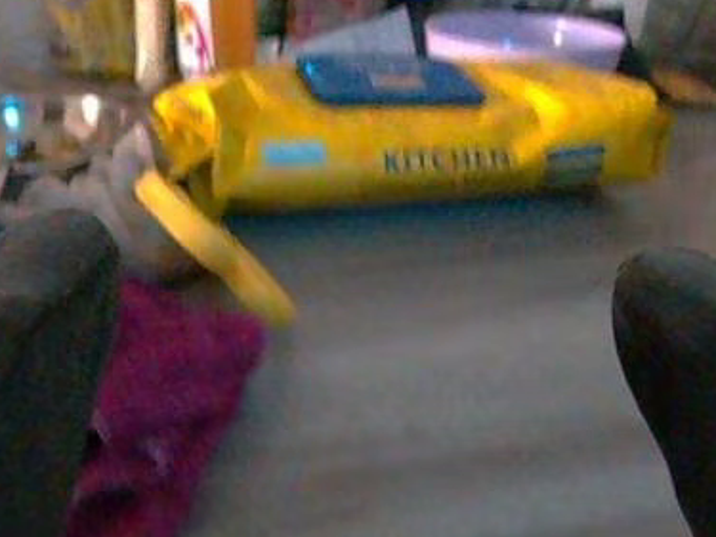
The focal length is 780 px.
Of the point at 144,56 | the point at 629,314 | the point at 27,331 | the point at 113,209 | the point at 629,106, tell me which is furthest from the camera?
the point at 144,56

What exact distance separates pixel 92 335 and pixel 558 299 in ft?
0.844

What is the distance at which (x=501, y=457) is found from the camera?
23.7 centimetres

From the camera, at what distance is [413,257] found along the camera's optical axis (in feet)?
1.135

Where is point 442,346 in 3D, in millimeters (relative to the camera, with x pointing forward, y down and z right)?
(287, 28, 30)

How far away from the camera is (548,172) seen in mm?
371

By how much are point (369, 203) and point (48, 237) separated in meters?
0.281

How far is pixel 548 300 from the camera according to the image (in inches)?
12.54

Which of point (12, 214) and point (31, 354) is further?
point (12, 214)

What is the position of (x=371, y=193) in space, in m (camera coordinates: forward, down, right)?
(0.353, -0.034, 0.006)

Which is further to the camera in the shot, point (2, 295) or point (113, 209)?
point (113, 209)

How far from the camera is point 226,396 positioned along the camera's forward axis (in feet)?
0.735

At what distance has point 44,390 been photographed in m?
0.074

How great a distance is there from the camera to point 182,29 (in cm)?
46.5

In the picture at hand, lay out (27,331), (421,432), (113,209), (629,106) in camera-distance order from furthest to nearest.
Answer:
(629,106) → (113,209) → (421,432) → (27,331)

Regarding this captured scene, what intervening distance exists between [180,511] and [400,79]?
0.254m

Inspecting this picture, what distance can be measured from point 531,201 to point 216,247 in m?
0.205

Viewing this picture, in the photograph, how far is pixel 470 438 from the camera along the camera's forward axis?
0.801 feet

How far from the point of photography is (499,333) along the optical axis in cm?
29.7

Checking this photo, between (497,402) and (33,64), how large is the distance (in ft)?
1.541

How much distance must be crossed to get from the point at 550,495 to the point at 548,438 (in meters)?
0.025

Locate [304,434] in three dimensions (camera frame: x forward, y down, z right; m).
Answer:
(0.242, 0.051, -0.017)

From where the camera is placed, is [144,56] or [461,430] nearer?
[461,430]
